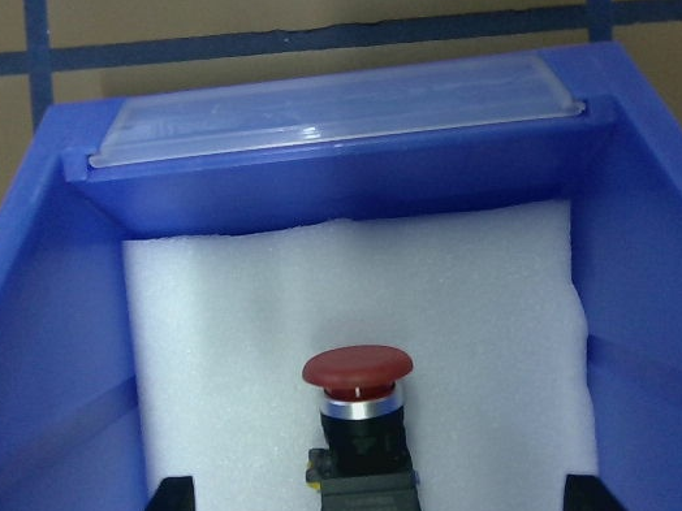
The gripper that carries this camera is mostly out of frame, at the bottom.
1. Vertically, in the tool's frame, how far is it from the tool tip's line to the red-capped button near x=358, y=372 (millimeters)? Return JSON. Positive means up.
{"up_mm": 20}
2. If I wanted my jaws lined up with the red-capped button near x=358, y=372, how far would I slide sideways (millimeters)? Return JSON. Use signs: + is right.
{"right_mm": -6}
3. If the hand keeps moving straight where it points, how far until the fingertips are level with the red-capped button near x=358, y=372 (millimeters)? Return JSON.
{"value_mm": 39}
